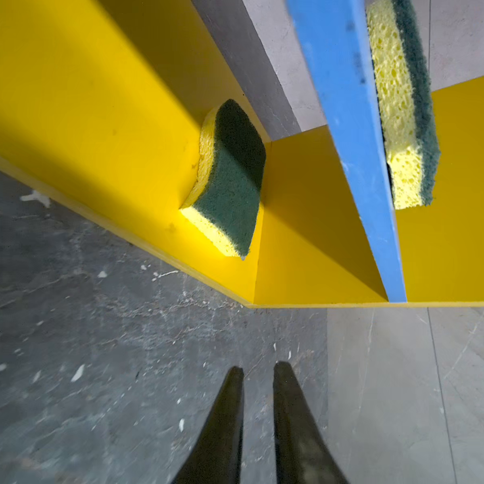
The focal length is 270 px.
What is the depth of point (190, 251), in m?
0.20
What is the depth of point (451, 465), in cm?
42.1
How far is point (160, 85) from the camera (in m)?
0.18
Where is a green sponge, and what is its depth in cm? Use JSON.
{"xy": [222, 204], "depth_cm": 19.9}
